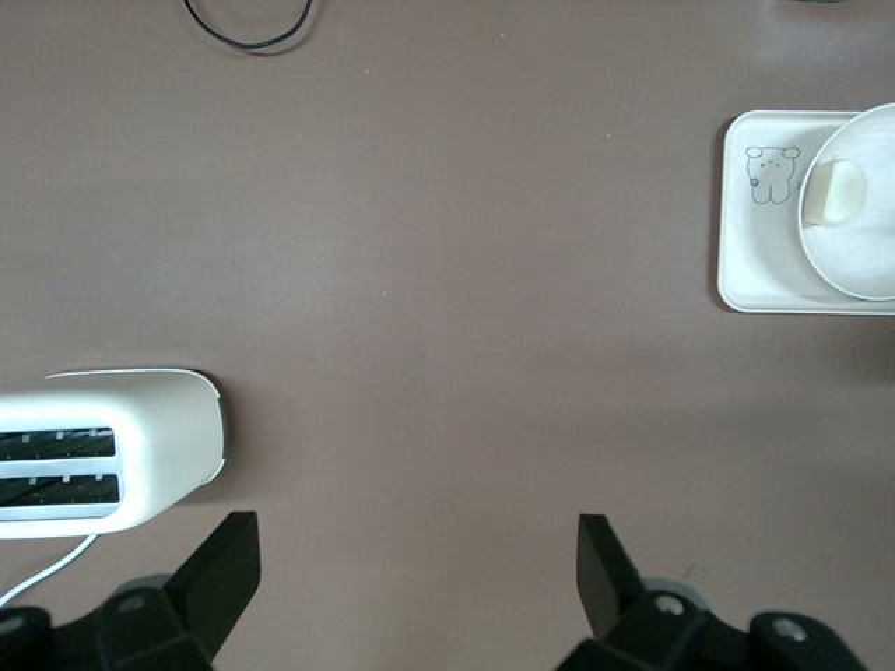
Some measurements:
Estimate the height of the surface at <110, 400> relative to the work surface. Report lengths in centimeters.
approximately 15.3cm
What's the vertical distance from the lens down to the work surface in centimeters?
approximately 61.3cm
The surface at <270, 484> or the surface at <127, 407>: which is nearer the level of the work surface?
the surface at <270, 484>
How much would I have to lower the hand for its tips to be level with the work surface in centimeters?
approximately 45.4cm
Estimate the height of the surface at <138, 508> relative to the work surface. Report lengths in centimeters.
approximately 15.7cm
